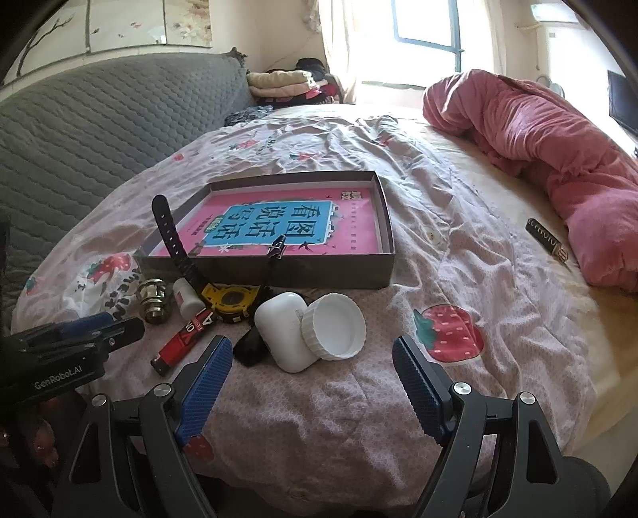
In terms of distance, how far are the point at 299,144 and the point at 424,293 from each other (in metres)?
0.58

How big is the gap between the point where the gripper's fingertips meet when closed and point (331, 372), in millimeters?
56

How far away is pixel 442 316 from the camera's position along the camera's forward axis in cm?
19.0

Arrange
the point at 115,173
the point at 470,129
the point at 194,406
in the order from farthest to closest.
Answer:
1. the point at 470,129
2. the point at 115,173
3. the point at 194,406

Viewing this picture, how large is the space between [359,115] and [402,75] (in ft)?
7.34

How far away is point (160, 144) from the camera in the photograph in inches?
30.79

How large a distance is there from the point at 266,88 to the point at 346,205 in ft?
6.03

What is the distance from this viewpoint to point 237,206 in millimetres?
380

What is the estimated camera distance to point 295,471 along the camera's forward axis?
125mm

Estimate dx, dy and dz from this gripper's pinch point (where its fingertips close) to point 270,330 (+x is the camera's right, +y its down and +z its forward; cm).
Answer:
(-3.3, 0.5, 4.5)

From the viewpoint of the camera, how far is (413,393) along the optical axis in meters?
0.09

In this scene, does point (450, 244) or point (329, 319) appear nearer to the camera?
point (329, 319)

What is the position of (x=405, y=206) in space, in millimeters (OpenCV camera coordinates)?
(126, -93, 315)

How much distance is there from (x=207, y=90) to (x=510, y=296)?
5.161ft

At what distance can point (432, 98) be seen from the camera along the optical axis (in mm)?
745

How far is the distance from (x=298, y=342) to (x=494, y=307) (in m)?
0.18

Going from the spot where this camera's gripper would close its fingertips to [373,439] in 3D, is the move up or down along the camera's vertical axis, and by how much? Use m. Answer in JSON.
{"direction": "down", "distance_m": 0.071}

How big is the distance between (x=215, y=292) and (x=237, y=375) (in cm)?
9.7

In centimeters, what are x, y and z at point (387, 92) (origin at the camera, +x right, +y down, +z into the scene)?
(83.4, -207.4, 217.0)

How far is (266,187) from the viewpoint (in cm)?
40.3

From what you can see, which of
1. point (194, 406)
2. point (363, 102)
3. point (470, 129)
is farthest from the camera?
point (363, 102)

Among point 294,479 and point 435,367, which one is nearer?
point 435,367

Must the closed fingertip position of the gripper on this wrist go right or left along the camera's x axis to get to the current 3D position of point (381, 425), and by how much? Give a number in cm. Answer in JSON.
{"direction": "right", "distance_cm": 4.3}

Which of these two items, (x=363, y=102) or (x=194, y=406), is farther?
(x=363, y=102)

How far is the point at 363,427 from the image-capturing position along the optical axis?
136mm

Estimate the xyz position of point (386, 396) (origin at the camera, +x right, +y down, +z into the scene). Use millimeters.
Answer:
(49, 84, 148)

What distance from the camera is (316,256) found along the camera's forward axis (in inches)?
8.16
